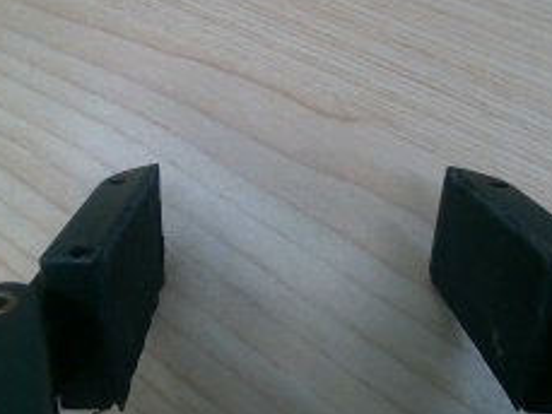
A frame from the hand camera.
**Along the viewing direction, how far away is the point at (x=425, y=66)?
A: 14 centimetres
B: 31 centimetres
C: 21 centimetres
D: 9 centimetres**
A

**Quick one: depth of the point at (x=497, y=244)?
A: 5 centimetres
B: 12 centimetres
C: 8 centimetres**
C

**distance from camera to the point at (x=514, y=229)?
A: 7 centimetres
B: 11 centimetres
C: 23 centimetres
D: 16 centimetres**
A

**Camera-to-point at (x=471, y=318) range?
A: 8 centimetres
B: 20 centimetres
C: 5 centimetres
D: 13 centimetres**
A

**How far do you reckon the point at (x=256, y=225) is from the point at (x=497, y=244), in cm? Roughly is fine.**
5 centimetres.

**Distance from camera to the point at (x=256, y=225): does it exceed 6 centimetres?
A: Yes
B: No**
A

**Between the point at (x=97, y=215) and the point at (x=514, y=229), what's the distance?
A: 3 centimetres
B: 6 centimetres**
B

